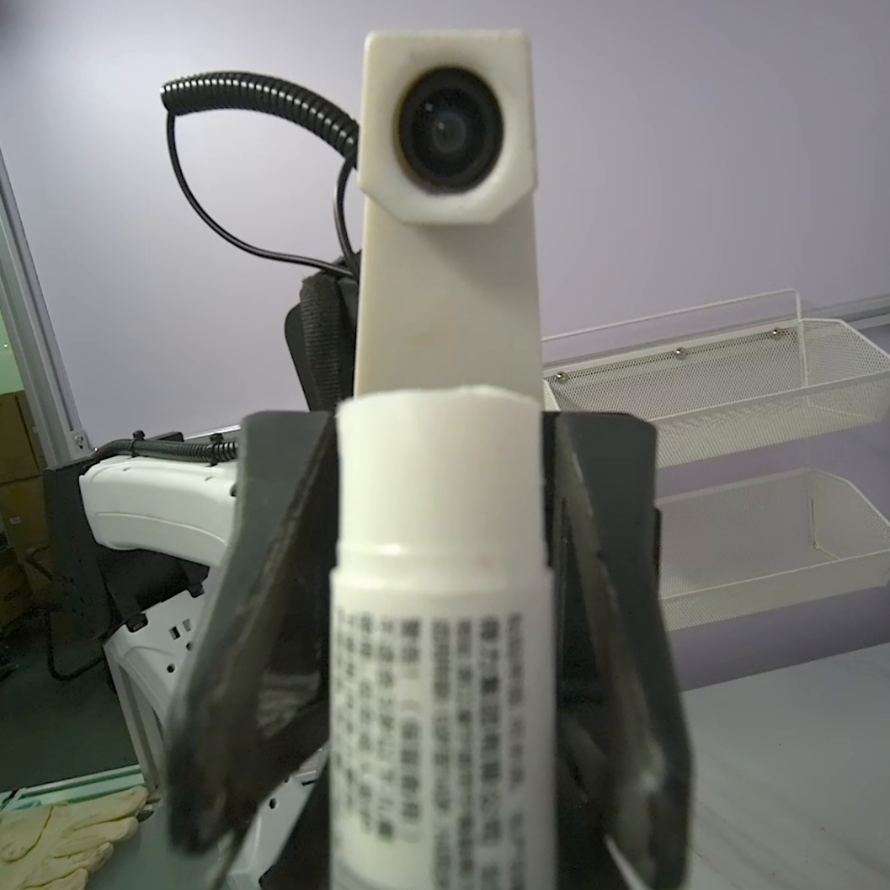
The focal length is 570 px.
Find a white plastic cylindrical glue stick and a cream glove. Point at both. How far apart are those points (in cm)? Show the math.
White plastic cylindrical glue stick: pixel (444, 585), depth ≈ 5.5 cm
Cream glove: pixel (12, 862), depth ≈ 63.3 cm
Gap in the image plane ≈ 64.1 cm
Depth gap = 63.3 − 5.5 = 57.8 cm
Distance = √(gap in the image plane² + depth gap²) = √(64.1² + 57.8²) = 86.3 cm
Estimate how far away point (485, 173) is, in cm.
11.7
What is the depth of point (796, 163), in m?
0.655
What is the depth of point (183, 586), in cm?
43.5
